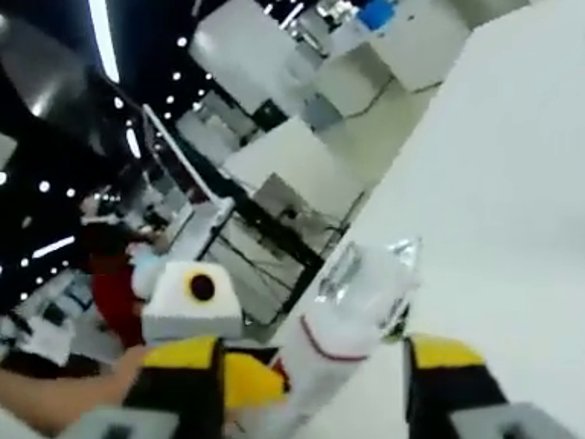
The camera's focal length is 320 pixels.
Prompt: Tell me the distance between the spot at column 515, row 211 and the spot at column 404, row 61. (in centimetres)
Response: Close to 267.3 cm.

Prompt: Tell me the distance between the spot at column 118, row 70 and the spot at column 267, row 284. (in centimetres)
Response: Close to 307.7 cm.

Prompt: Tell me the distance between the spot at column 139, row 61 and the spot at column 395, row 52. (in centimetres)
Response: Close to 338.9 cm.

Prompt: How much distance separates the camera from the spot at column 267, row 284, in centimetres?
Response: 174.8 cm or so.

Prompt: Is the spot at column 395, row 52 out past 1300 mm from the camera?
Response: Yes.

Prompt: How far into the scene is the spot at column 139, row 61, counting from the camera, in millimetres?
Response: Close to 3683 mm.

